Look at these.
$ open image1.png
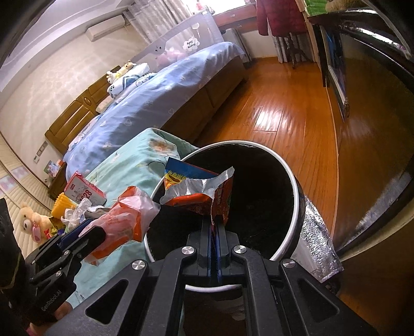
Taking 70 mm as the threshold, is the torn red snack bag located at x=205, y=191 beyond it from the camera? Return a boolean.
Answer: true
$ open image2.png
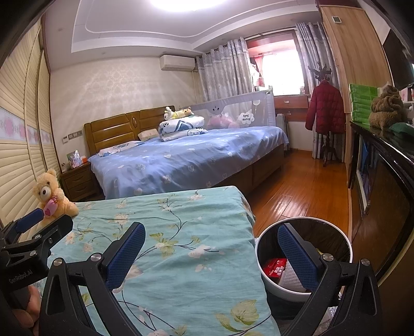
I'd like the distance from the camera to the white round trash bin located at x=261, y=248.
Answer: 289 mm
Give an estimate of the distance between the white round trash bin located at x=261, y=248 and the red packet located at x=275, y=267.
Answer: 61 mm
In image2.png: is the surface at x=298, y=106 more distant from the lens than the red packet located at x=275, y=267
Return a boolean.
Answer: true
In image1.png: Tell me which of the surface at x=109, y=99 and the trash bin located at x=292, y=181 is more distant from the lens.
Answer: the surface at x=109, y=99
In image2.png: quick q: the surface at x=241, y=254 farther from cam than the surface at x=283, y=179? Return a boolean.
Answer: false
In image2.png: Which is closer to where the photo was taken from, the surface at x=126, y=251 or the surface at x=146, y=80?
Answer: the surface at x=126, y=251
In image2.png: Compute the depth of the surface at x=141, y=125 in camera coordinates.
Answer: 2410 mm
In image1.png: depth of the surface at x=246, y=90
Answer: 1333 mm
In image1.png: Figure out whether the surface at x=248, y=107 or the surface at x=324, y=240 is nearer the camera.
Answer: the surface at x=324, y=240
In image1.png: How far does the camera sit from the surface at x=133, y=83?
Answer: 1403 mm
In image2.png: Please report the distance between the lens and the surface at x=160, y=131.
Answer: 2043 mm
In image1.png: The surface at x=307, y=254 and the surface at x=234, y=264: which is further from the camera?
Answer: the surface at x=307, y=254
